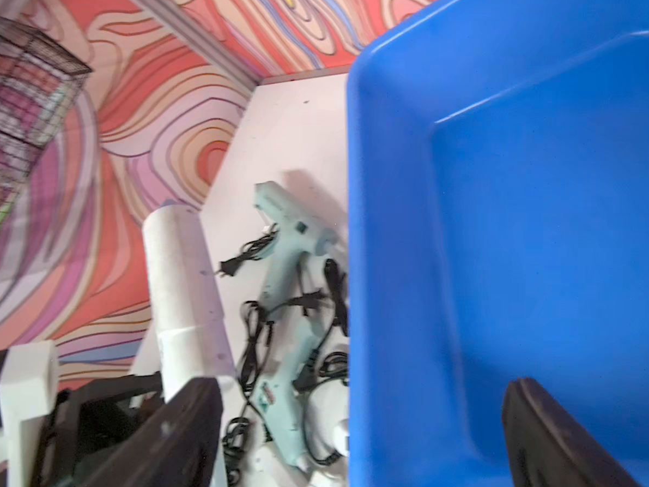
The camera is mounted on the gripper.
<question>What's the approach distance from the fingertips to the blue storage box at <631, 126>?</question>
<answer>0.260 m</answer>
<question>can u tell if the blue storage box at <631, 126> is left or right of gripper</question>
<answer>right</answer>
